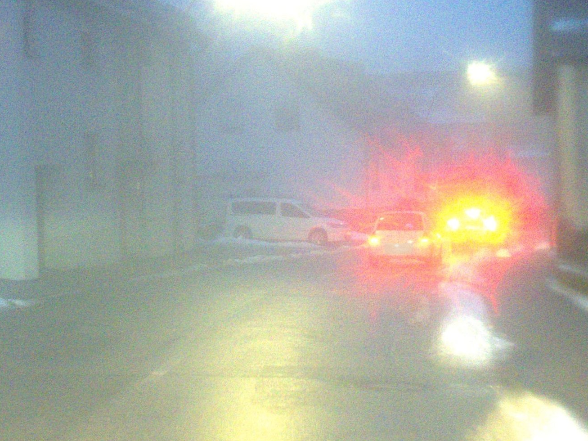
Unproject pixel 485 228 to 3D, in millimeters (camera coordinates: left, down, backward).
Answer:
(-6584, 281, -53219)

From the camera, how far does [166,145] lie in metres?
40.6

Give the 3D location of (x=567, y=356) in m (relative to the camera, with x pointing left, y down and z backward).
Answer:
(-2.57, 1.27, -14.56)

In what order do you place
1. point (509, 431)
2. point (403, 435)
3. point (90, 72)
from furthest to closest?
point (90, 72) > point (403, 435) > point (509, 431)

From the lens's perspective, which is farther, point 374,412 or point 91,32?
point 91,32

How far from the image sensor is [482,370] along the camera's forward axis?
47.2 feet

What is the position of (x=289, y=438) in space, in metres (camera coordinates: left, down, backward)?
(0.03, 1.39, -9.94)

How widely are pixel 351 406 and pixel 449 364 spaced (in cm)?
307

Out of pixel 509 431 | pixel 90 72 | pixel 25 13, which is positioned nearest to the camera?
pixel 509 431

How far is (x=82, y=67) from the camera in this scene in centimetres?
3191

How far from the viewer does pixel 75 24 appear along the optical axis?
31717 millimetres

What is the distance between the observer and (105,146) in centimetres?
3489

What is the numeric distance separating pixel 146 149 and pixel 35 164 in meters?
10.2

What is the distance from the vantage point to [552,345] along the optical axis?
51.3 feet

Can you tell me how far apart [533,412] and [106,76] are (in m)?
25.9

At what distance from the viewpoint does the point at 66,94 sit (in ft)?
101

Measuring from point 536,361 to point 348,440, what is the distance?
503 centimetres

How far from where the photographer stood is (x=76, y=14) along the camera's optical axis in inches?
1245

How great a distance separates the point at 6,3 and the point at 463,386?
1711 cm

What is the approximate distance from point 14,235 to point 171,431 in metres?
18.8

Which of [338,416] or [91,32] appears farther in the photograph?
[91,32]

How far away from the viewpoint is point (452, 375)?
13777 mm

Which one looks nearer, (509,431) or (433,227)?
(509,431)
